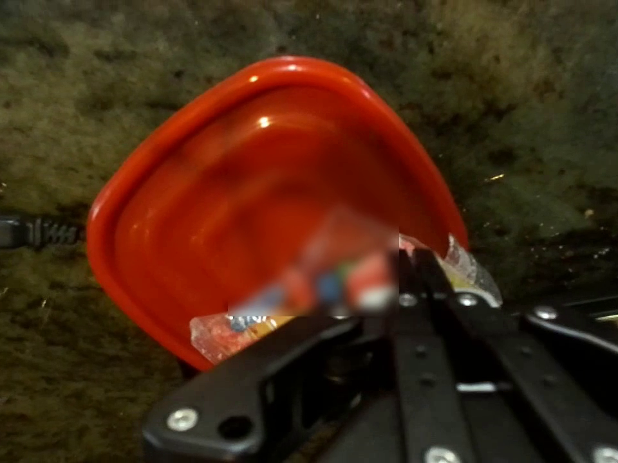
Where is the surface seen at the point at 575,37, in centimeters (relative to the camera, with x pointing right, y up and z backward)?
(10.9, 7.9, -19.0)

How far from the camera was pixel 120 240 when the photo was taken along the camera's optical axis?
8.40 inches

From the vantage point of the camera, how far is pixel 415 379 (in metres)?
0.09

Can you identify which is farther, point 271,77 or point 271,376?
point 271,77

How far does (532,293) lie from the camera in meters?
0.25

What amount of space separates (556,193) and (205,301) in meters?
0.18

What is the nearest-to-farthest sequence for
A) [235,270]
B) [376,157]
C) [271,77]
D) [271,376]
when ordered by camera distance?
[271,376] → [271,77] → [376,157] → [235,270]

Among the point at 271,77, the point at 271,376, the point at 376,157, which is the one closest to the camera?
the point at 271,376

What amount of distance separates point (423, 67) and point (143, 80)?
114 mm

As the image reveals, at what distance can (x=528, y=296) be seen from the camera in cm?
25.4

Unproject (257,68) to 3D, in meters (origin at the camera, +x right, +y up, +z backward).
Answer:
(-0.019, 0.062, -0.180)

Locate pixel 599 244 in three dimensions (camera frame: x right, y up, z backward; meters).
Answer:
(0.149, -0.007, -0.239)

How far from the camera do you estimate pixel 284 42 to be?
187mm

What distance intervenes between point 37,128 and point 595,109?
23.9cm

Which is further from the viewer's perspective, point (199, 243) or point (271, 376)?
point (199, 243)

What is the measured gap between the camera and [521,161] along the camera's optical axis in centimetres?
21.5

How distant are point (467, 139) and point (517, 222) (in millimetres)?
53

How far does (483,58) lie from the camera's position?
0.19 meters

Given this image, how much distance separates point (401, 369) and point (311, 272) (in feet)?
0.43

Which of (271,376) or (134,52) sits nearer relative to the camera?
(271,376)

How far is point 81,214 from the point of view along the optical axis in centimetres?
21.9

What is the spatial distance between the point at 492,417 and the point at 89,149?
0.19 meters

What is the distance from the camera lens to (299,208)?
214 mm
